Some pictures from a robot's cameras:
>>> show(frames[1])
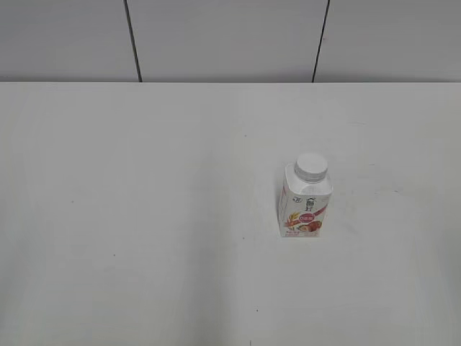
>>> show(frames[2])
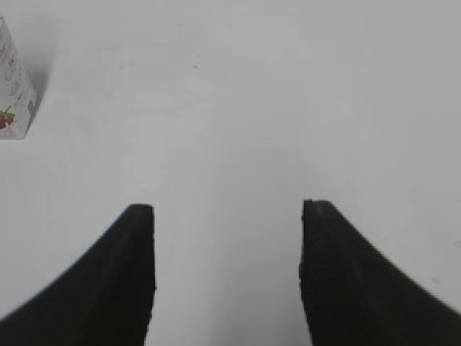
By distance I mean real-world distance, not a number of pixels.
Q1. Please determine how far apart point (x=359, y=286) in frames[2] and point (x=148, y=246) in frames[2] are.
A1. 48 mm.

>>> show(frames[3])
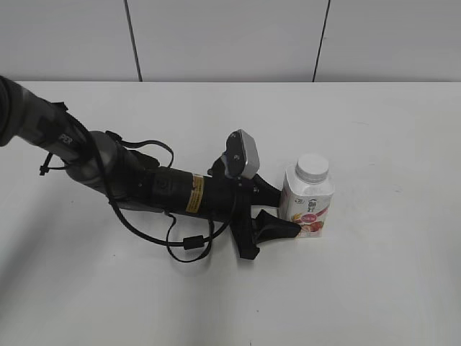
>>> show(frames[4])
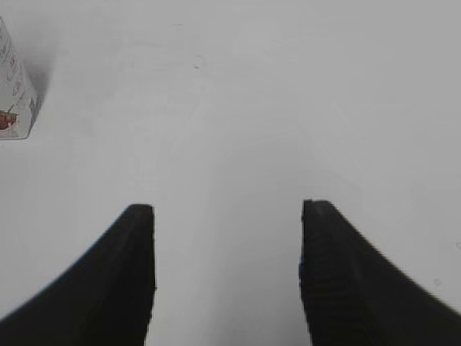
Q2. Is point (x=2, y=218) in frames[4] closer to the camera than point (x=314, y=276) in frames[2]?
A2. Nope.

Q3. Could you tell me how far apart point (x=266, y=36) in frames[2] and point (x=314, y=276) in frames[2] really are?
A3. 416 mm.

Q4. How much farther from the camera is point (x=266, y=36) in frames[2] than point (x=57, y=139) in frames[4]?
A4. 69 mm.

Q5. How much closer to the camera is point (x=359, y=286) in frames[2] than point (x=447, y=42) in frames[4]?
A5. 403 mm.

